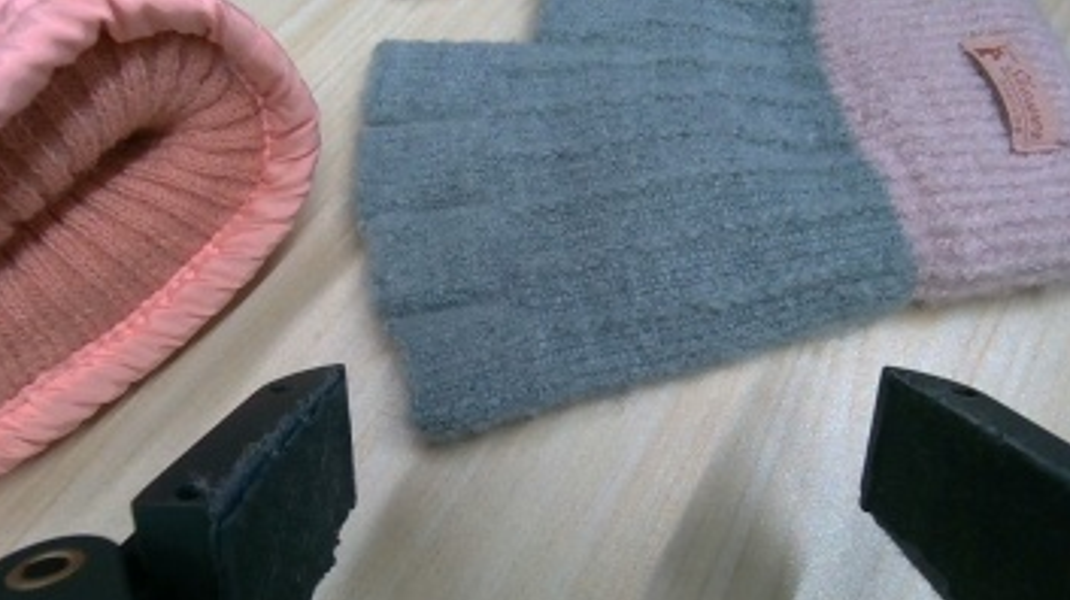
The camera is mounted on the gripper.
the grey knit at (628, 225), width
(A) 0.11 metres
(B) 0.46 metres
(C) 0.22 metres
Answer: (A) 0.11 metres
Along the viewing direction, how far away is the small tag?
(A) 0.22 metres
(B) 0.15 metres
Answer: (B) 0.15 metres
